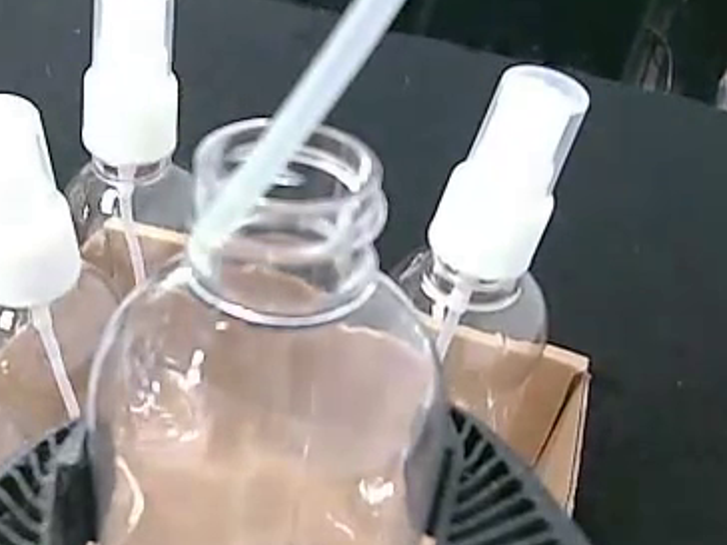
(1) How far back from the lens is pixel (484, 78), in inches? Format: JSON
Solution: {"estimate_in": 16.7}
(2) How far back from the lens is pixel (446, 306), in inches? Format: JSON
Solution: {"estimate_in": 8.2}
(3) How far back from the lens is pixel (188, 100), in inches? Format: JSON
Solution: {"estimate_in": 14.8}
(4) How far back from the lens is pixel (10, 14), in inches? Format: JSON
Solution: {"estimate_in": 15.8}
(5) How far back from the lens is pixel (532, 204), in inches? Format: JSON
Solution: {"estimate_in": 7.5}
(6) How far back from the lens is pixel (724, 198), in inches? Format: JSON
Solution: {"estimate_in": 14.9}
